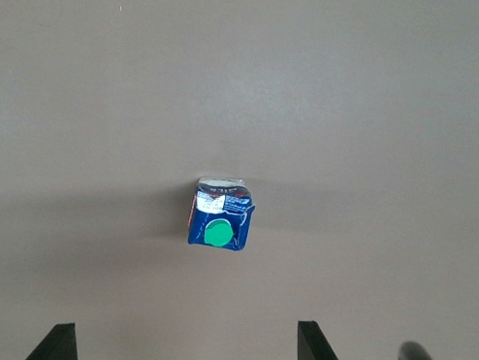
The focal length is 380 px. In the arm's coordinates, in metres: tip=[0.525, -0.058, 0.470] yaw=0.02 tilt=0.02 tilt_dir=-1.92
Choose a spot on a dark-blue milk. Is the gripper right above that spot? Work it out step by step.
Dark-blue milk: pixel (220, 214)
Going straight down, the gripper lands at: (201, 213)
Offset right in the image ≈ 0.022 m
Offset up in the image ≈ -0.002 m
Image right, in the arm's axes = (cos(yaw), sin(yaw)) = (cos(0.02), sin(0.02)) = (1.000, 0.020)
Image up, in the arm's axes = (-sin(yaw), cos(yaw)) = (-0.020, 1.000)
Move = offset right × image right + offset up × image up = 0.022 × (1.000, 0.020) + (-0.002) × (-0.020, 1.000) = (0.022, -0.002) m
Target = tip + move = (0.525, -0.058) + (0.022, -0.002) = (0.547, -0.060) m
Distance to move = √(0.022² + (-0.002)²) = 0.022 m
Lined up (within 0.02 m)? 0.022 ≥ 0.02, so no
